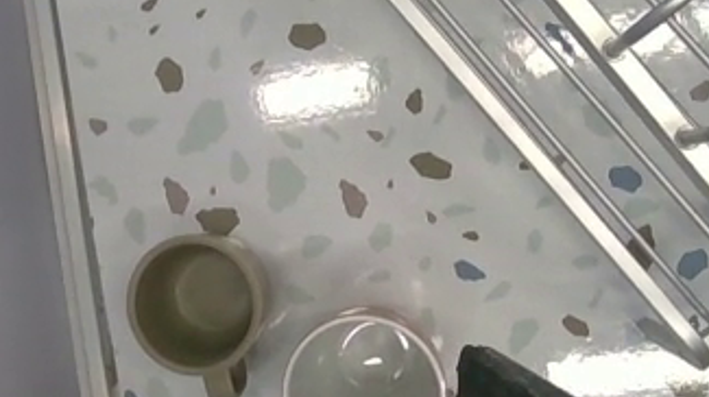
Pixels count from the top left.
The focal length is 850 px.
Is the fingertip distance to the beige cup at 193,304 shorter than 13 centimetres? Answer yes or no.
no
